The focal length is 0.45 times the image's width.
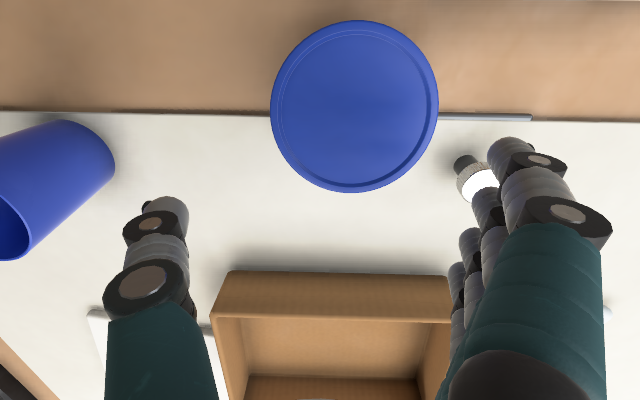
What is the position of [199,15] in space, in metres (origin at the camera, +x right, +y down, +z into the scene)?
(-0.097, -0.149, 0.241)

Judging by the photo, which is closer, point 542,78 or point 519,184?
point 519,184

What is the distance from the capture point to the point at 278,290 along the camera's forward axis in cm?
34.9

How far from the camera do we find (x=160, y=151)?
300mm

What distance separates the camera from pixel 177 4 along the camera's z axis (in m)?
0.238

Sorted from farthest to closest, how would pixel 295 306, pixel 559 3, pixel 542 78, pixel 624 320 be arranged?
pixel 624 320
pixel 295 306
pixel 542 78
pixel 559 3

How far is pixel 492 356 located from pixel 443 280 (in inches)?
13.90

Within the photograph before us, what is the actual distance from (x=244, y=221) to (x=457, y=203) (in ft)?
0.771

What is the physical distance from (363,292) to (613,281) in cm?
31.3

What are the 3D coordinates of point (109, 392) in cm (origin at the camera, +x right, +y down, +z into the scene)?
(-4.9, 4.5, 7.0)

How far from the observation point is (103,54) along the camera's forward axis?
0.854ft

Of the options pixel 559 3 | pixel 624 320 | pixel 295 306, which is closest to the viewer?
pixel 559 3

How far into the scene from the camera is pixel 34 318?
463mm

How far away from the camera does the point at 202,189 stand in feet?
1.059

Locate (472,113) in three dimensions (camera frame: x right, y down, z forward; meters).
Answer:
(0.138, -0.078, 0.271)

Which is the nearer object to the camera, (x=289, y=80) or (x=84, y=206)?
(x=289, y=80)

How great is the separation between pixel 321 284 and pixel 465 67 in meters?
0.266

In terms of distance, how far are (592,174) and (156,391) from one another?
38.6cm

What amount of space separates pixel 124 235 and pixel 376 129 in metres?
0.146

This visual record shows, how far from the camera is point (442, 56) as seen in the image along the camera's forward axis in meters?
0.250

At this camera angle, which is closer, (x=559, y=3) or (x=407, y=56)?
(x=407, y=56)

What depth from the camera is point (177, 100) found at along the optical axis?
10.99 inches

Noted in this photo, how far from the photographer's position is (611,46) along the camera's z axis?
9.50 inches
